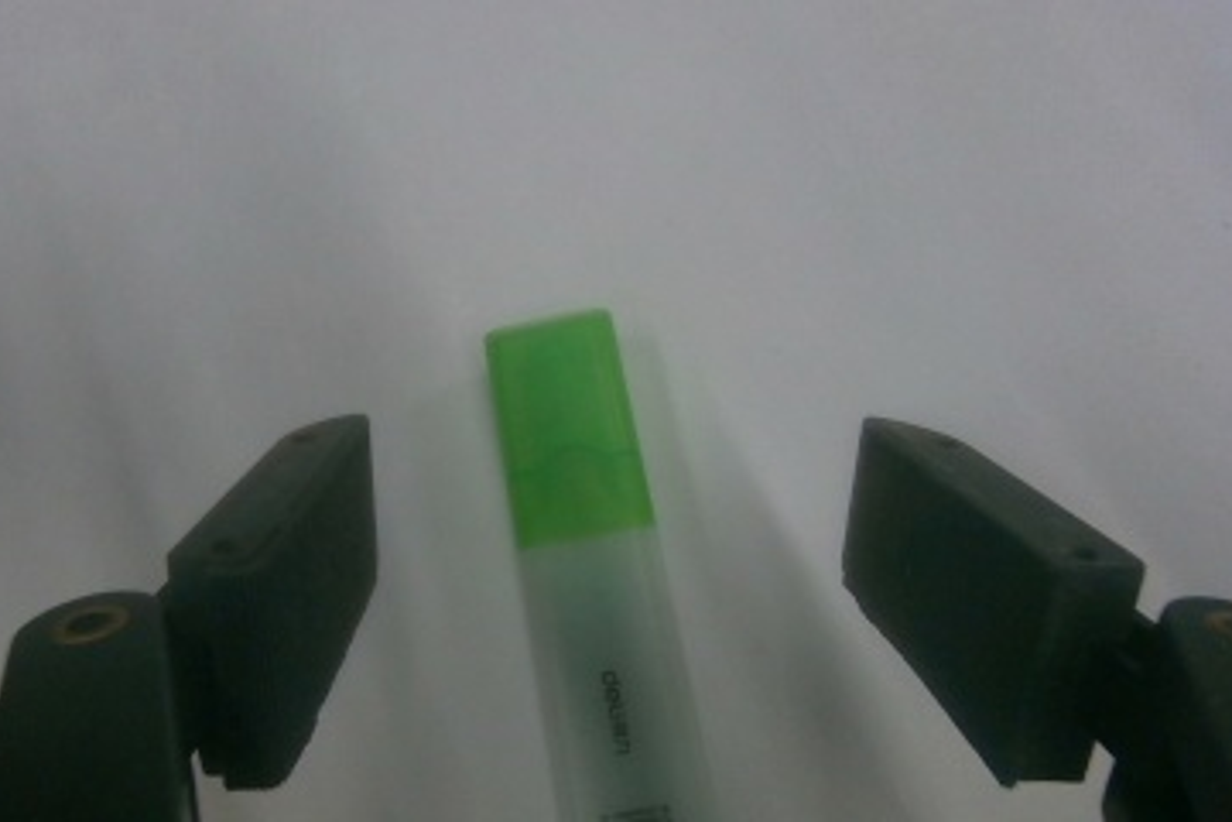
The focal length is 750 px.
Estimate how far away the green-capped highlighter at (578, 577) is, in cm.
12.6
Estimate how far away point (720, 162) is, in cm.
15.8
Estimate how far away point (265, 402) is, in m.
0.157
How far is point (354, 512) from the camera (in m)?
0.089
